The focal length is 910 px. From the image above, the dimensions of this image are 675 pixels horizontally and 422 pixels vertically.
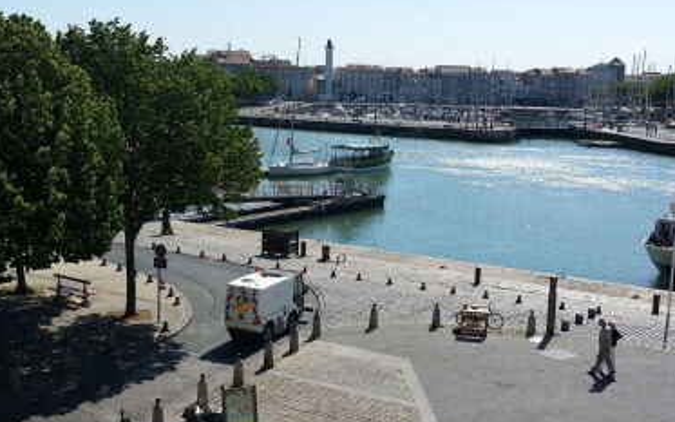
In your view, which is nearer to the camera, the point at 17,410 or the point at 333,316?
the point at 17,410

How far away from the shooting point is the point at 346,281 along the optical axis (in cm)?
3712

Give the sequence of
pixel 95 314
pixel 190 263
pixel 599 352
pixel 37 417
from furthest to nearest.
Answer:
pixel 190 263 → pixel 95 314 → pixel 599 352 → pixel 37 417

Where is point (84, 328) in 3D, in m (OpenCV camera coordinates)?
(-7.88, 3.66, 28.26)

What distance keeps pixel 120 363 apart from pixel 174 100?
29.3 ft

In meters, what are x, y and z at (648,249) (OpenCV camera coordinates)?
(17.80, 2.18, 52.02)

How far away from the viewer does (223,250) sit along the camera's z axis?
44673 millimetres

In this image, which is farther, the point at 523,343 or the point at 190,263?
the point at 190,263

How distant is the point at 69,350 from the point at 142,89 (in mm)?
9387

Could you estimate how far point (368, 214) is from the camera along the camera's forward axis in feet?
255

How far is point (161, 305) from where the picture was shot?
3194 cm

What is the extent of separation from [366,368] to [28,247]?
9.44 m

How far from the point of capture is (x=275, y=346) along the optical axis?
26.8 m

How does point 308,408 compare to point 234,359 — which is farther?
point 234,359

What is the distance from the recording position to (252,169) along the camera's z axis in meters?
31.9

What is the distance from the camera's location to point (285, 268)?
3944 centimetres

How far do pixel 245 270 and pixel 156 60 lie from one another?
11.4 meters

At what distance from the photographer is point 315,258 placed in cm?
4295

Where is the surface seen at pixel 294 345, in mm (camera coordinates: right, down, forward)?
(-1248, 3846, 26027)

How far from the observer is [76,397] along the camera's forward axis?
72.7 ft

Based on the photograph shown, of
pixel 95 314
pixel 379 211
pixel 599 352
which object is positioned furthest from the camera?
pixel 379 211

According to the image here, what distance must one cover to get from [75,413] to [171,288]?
13300mm

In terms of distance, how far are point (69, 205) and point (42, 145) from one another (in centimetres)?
174
